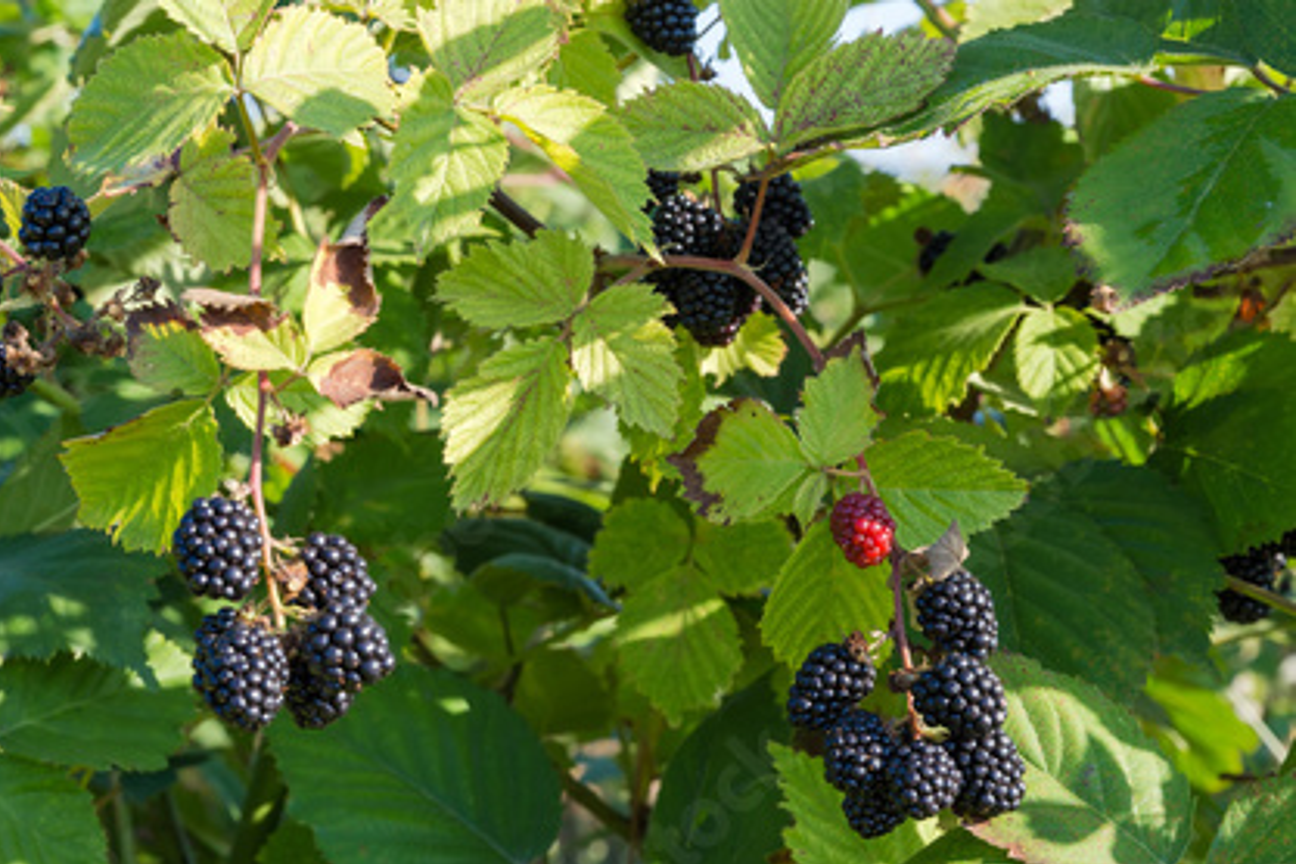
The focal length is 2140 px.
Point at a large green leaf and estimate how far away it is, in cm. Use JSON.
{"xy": [424, 794], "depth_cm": 57.5}
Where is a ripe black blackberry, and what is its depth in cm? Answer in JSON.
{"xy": [240, 669], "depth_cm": 41.3}
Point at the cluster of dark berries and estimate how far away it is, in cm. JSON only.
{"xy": [725, 240], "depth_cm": 48.8}
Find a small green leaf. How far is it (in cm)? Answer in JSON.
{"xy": [26, 828], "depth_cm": 53.4}
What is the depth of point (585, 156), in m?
0.429
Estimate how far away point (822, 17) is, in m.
0.467
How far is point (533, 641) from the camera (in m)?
0.709
